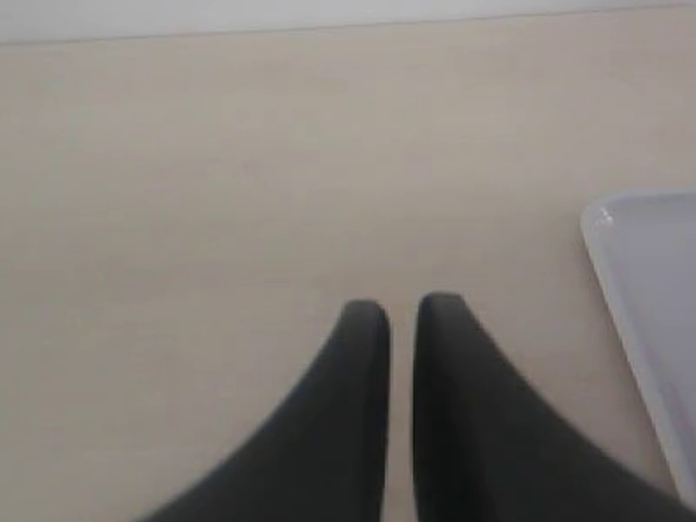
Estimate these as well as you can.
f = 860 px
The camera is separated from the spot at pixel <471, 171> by 48cm.
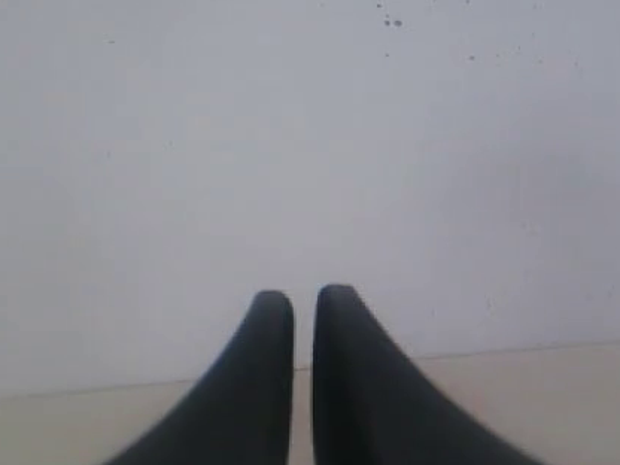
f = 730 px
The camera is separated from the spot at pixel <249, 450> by 7cm.
